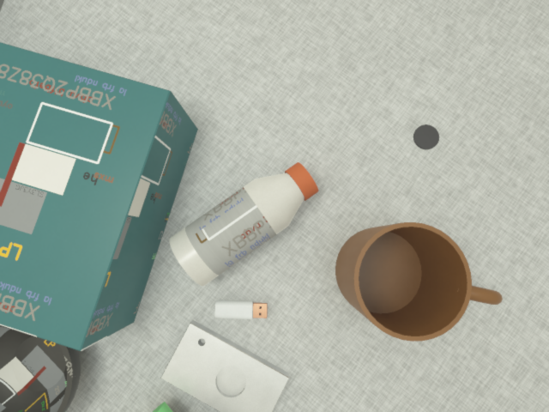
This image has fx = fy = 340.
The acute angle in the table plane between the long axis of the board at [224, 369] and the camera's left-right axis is 28 degrees.
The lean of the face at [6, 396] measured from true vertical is 49 degrees.
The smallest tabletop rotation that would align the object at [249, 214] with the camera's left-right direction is 35 degrees.
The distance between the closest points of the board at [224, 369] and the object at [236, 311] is 1.2 cm.
